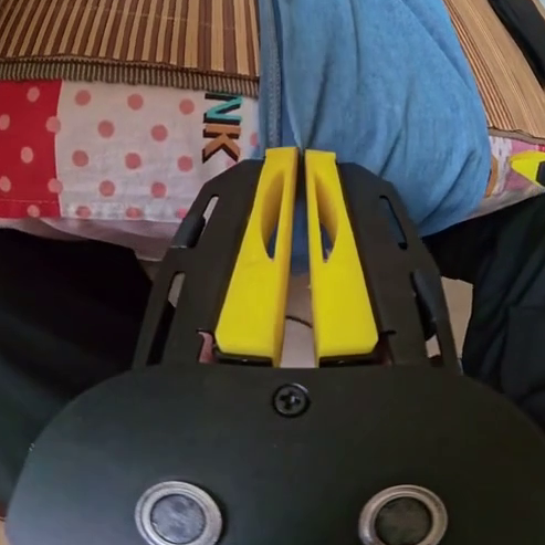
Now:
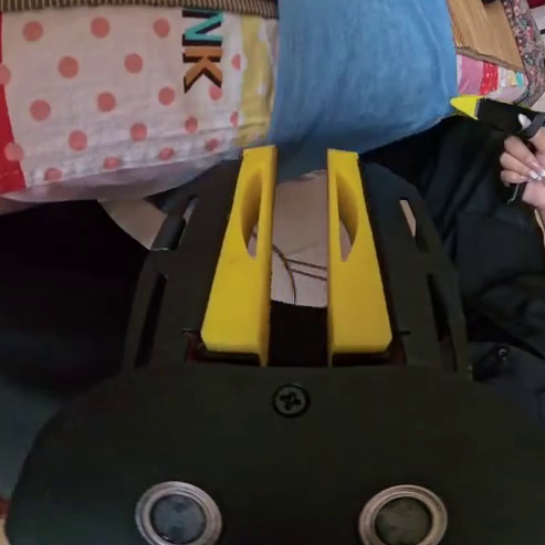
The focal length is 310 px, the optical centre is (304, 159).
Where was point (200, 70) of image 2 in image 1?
[219, 145]
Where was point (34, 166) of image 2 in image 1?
[69, 201]
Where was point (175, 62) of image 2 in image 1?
[195, 136]
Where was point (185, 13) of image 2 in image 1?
[207, 96]
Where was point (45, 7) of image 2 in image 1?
[94, 80]
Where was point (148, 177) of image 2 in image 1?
[169, 233]
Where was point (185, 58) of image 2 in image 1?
[205, 133]
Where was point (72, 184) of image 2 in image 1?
[99, 223]
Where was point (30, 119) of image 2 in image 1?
[71, 164]
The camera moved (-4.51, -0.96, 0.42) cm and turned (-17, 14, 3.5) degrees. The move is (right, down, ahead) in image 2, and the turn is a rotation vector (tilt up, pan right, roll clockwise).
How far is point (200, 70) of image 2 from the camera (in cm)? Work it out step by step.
In image 1: (219, 145)
Lens distortion: too large to triangulate
Estimated depth ≈ 16.1 cm
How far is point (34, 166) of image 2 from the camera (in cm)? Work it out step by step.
In image 1: (69, 201)
Lens distortion: too large to triangulate
Estimated depth ≈ 11.4 cm
